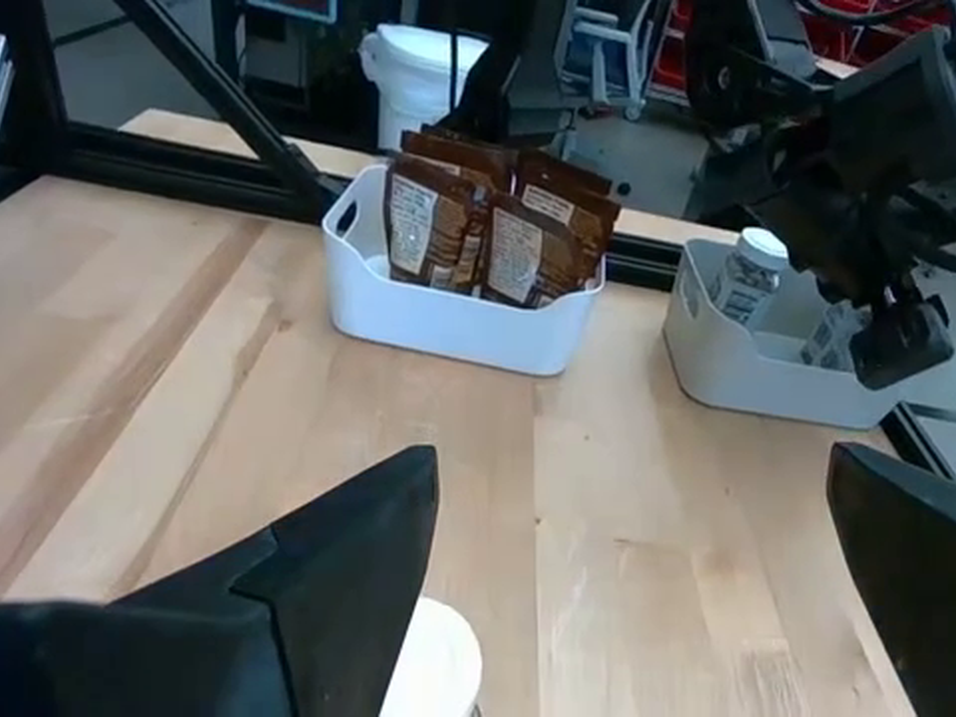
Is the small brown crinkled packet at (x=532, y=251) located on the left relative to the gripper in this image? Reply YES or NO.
YES
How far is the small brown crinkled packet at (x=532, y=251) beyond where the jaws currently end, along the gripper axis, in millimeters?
349 mm
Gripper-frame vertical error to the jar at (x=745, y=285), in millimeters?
down: 67 mm
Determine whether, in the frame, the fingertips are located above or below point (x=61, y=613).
above
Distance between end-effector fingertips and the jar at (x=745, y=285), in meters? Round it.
0.43 m
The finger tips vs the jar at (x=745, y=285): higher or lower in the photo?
lower
